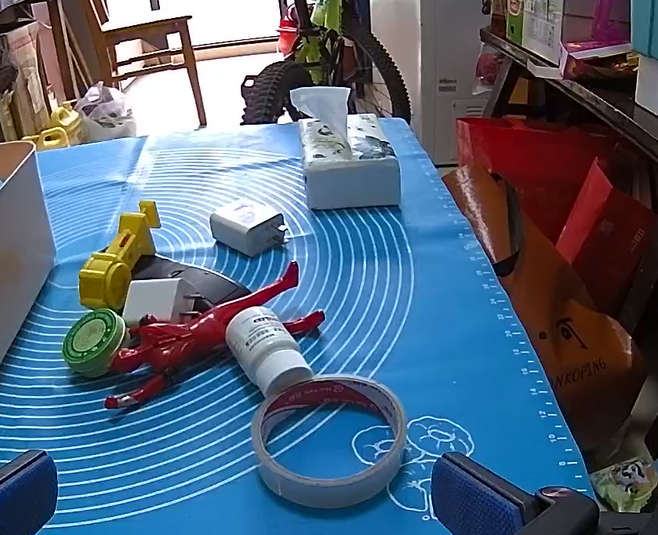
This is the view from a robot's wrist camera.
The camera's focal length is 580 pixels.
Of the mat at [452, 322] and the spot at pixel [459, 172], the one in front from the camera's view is the mat at [452, 322].
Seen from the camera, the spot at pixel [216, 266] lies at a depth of 0.50 m.
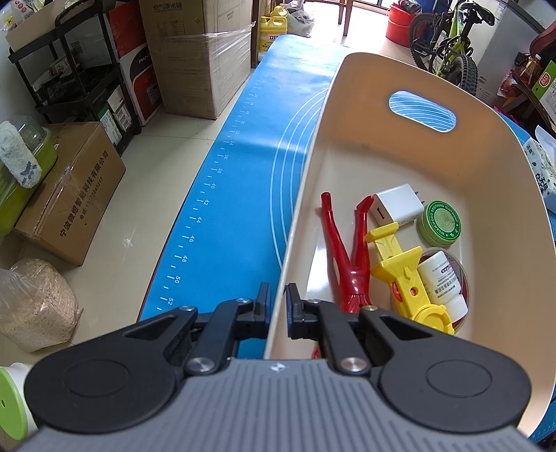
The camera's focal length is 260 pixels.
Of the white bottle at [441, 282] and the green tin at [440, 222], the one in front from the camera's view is the white bottle.
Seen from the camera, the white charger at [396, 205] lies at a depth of 0.22 m.
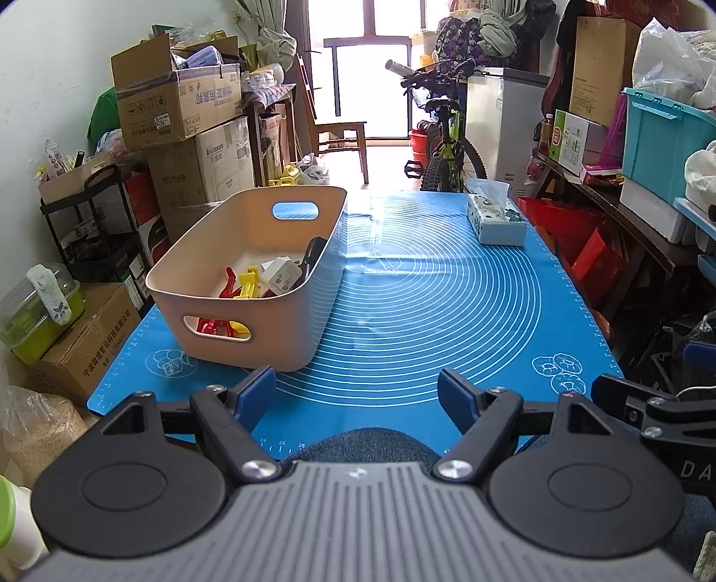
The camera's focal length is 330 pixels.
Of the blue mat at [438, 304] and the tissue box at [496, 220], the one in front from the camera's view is the blue mat.
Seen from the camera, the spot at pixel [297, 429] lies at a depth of 0.31 m.
